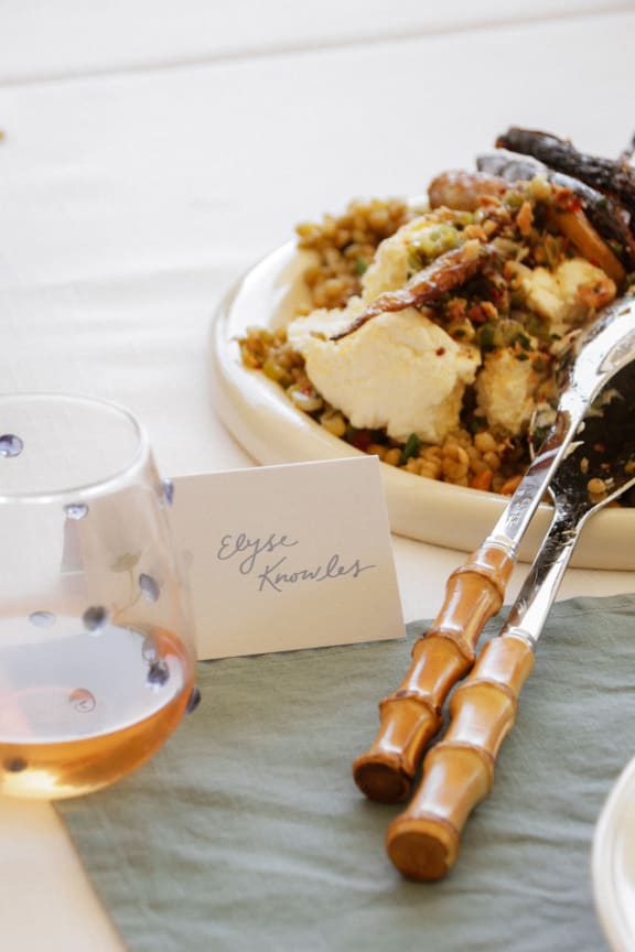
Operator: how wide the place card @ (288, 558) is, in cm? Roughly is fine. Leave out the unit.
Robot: 8
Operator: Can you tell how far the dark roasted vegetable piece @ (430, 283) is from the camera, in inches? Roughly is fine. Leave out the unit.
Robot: 32
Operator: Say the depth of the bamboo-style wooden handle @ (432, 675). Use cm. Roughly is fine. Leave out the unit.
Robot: 66
